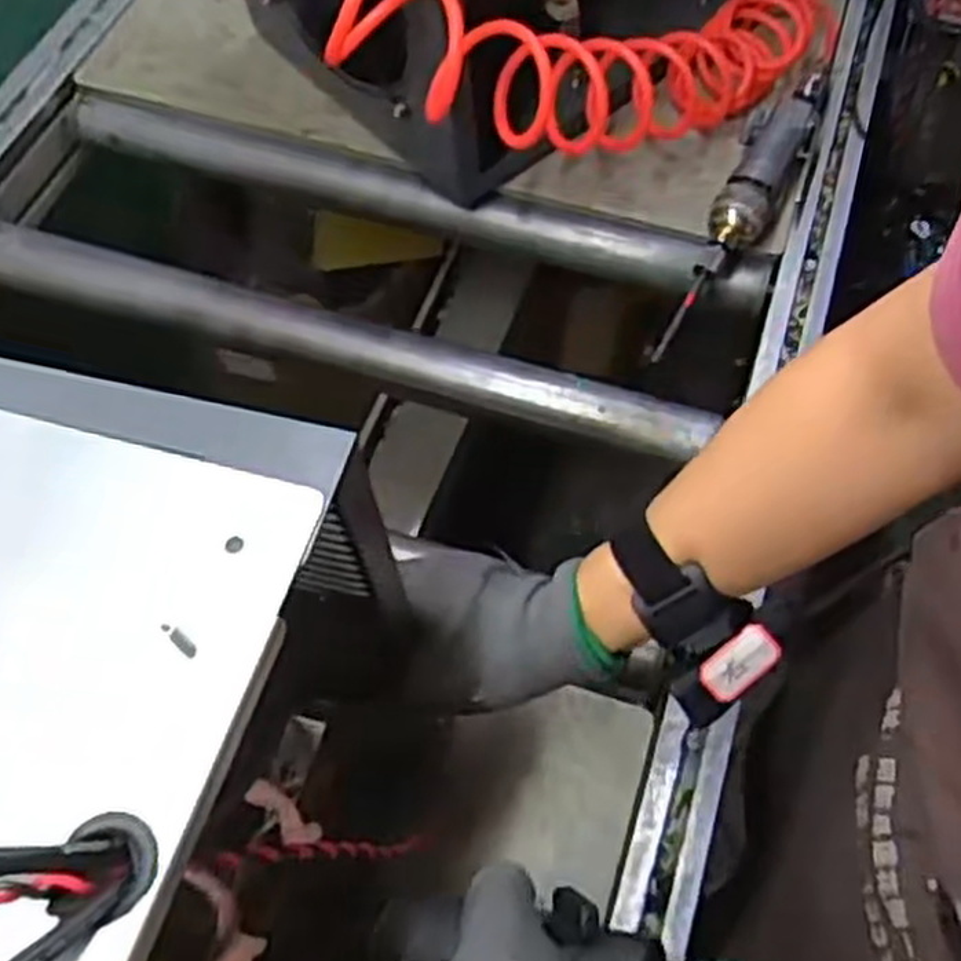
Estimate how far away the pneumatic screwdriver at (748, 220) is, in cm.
75.3
